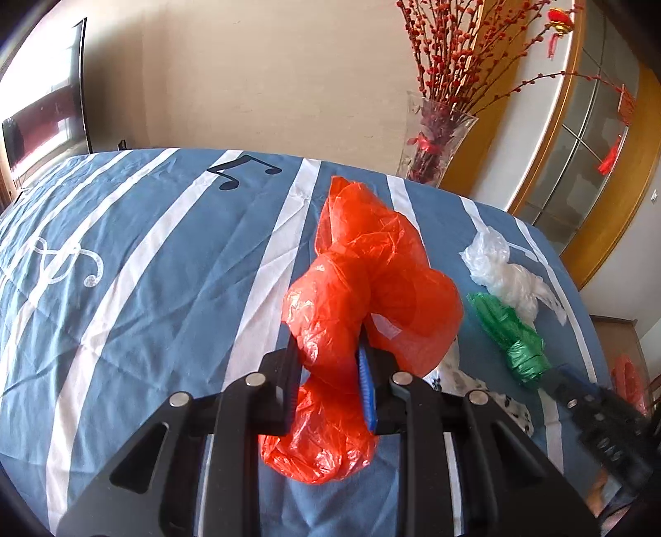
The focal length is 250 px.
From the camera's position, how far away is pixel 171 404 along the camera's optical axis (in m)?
0.059

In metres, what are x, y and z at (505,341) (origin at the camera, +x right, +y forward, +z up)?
(0.153, 0.173, -0.062)

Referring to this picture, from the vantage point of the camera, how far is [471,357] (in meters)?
0.176

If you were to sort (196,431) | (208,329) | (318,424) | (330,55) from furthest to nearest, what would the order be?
1. (330,55)
2. (208,329)
3. (318,424)
4. (196,431)

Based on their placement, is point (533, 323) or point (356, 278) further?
point (533, 323)

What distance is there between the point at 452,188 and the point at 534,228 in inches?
16.19

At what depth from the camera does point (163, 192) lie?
10.49 inches

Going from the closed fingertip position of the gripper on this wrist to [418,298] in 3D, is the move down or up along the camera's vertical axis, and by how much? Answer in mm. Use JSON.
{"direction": "up", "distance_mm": 20}

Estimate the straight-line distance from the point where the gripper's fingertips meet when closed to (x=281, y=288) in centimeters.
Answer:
7.8

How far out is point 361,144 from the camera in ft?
2.329

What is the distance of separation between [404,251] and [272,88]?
0.723 m

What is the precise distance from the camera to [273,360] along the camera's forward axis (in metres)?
0.088

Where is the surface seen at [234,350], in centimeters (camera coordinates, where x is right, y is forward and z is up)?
(-6.2, 15.5, -5.3)

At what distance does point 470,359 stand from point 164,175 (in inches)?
16.95

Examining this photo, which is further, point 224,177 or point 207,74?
point 207,74

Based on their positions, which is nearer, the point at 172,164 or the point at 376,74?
the point at 172,164

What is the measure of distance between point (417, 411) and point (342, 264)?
0.068 meters

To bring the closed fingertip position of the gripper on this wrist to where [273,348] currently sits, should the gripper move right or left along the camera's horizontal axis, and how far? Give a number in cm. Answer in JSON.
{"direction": "left", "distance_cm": 3.6}

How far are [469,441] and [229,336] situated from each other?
15.2 cm

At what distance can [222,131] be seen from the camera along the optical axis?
69.3 centimetres

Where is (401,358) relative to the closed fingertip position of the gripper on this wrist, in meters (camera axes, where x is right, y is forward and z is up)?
(0.036, -0.013, -0.009)

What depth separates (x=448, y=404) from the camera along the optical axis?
0.223 feet

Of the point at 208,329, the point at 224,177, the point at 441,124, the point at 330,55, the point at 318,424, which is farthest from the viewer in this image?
the point at 330,55

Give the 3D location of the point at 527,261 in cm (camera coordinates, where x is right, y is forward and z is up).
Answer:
(29.9, 29.4, 1.3)

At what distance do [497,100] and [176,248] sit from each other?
85.7 centimetres

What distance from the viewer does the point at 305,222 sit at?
0.849 feet

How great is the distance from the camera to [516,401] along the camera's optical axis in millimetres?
148
